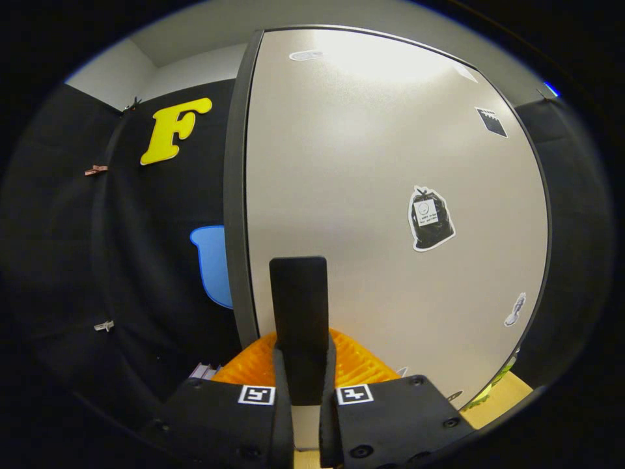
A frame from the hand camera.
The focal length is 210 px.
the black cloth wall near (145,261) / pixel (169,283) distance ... 0.121 m
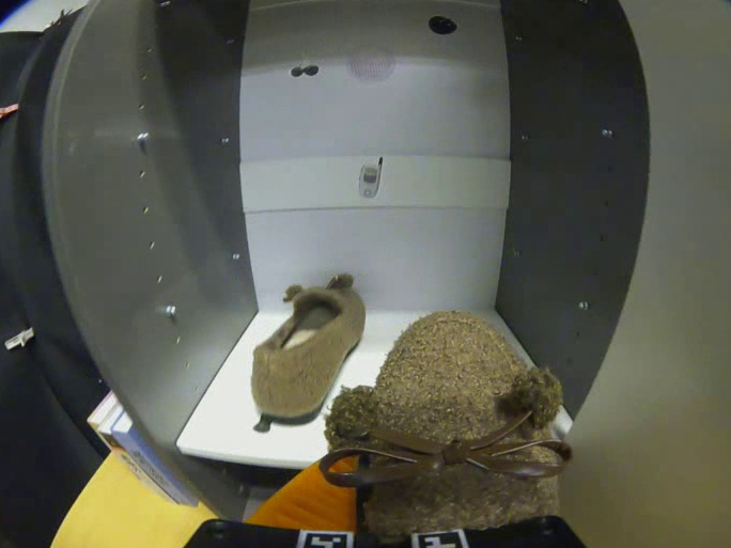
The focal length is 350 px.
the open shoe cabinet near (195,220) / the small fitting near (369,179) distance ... 0.206 m
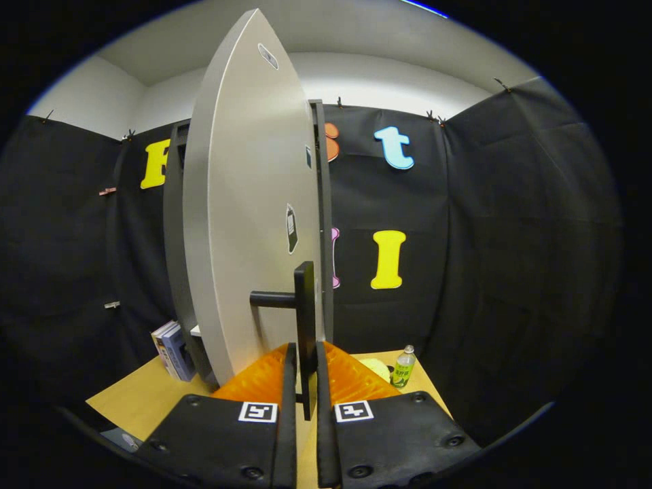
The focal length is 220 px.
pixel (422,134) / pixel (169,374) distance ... 1.626 m
